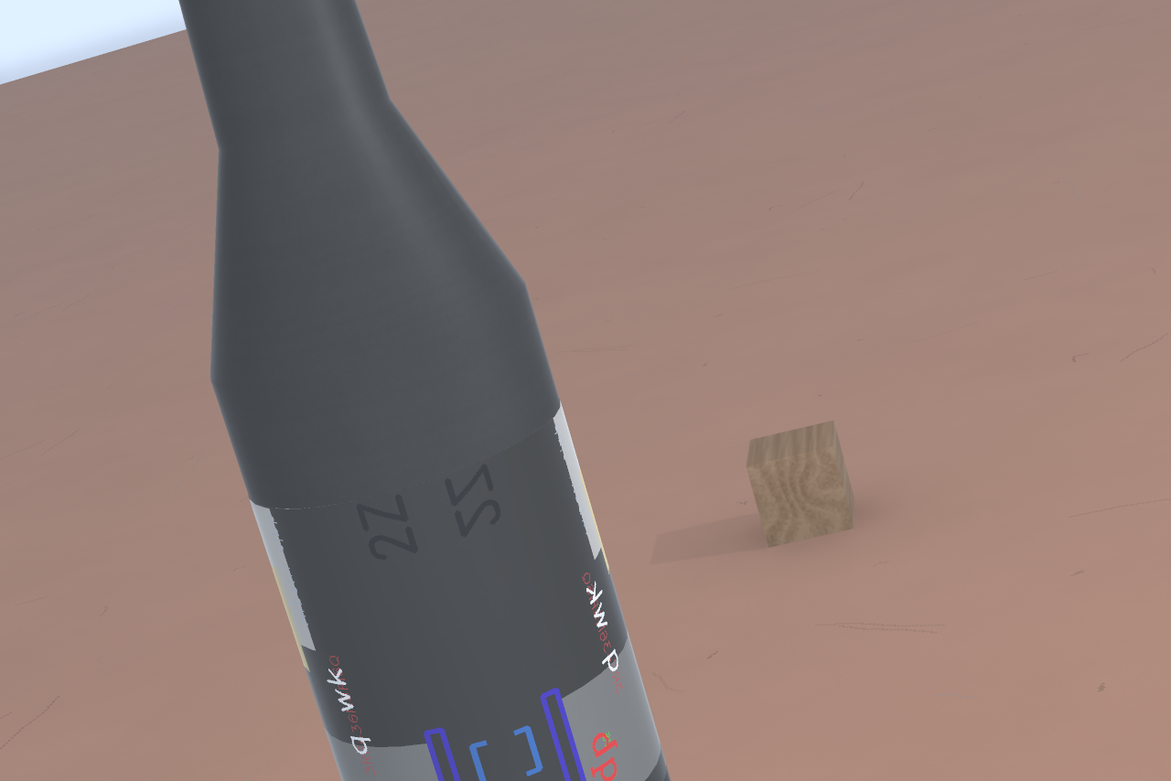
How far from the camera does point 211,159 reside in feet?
6.512

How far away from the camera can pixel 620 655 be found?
45.3 centimetres

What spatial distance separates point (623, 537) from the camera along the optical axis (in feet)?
2.441

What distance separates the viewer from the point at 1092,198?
99.9cm

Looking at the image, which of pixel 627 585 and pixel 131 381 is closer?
pixel 627 585

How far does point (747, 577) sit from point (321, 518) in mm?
268

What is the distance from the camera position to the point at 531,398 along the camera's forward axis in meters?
0.436

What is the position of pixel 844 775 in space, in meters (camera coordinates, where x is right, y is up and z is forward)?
(0.057, -0.085, 0.539)

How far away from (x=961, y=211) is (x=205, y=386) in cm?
35.5

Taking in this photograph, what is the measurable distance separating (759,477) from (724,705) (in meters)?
0.111

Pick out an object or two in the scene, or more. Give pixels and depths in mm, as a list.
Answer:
- cube [800,484]: 692 mm

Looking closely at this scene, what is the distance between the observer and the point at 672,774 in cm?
56.5

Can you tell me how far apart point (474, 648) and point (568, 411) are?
0.476m

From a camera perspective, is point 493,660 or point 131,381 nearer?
point 493,660

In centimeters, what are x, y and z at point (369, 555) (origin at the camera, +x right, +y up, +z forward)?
(-3.8, -2.9, 42.8)

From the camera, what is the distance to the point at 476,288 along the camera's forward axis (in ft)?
1.406

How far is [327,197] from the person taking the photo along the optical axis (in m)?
0.421
